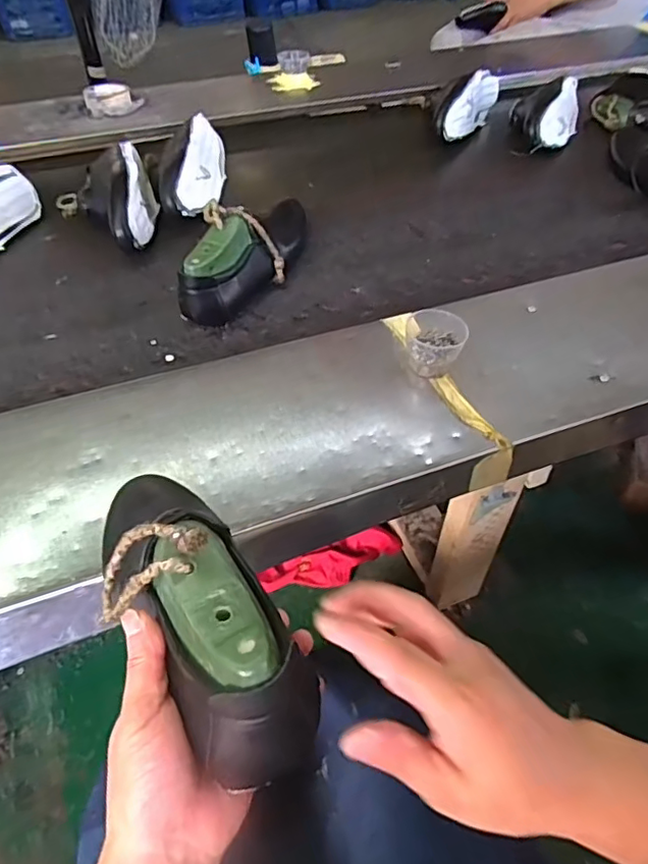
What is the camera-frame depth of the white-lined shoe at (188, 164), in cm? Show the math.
Opposite edges: (194, 115), (193, 217)
True span across the line of sight ≈ 16.3 cm
Span in the image = √((194 - 193)² + (217 - 115)²) = 102 px
Focal length ≈ 580 px
Depth = focal length × true span / span in the image = 580 × 16.3 / 102 = 92.7 cm
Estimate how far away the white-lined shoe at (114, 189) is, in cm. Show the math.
Opposite edges: (89, 166), (156, 233)
True span across the line of sight ≈ 14.3 cm
Span in the image = √((156 - 89)² + (233 - 166)²) = 95 px
Depth = focal length × true span / span in the image = 580 × 14.3 / 95 = 87.3 cm
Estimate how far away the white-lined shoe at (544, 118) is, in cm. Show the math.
Opposite edges: (557, 77), (556, 150)
True span across the line of sight ≈ 13.7 cm
Span in the image = √((557 - 556)² + (150 - 77)²) = 73 px
Depth = focal length × true span / span in the image = 580 × 13.7 / 73 = 108.8 cm
